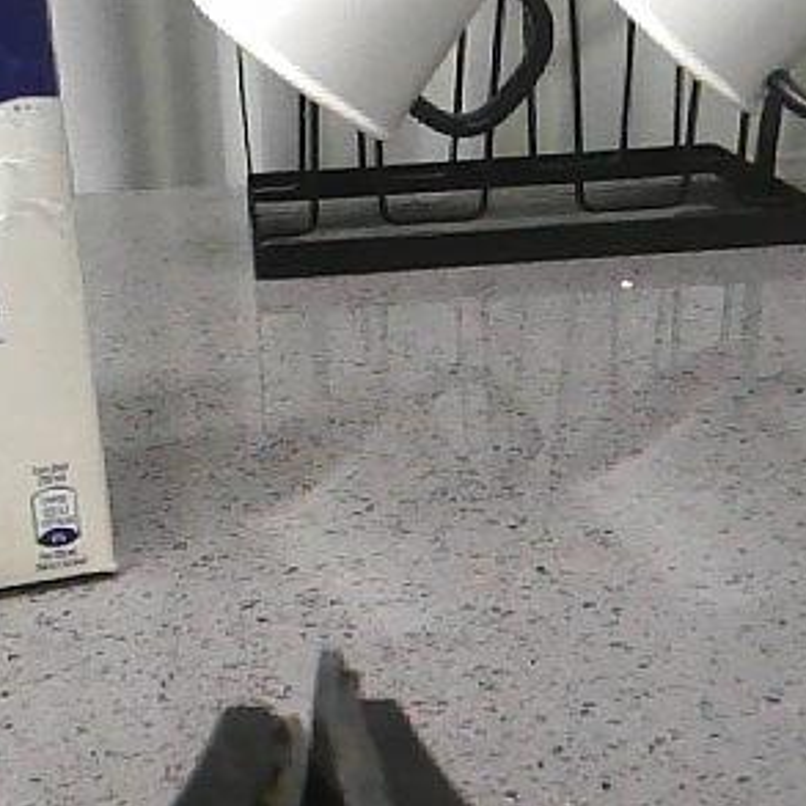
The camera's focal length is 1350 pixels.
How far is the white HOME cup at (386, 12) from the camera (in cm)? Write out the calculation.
Real size ≈ 12.5 cm
Edge pixels: (204, 12), (548, 12)
Size in the image = 548 - 204 = 344 px
Distance = focal length · real size / size in the image = 1350 · 12.5 / 344 = 49.1 cm
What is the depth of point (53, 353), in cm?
29.1
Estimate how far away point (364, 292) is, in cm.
51.9
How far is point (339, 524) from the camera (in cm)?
34.2
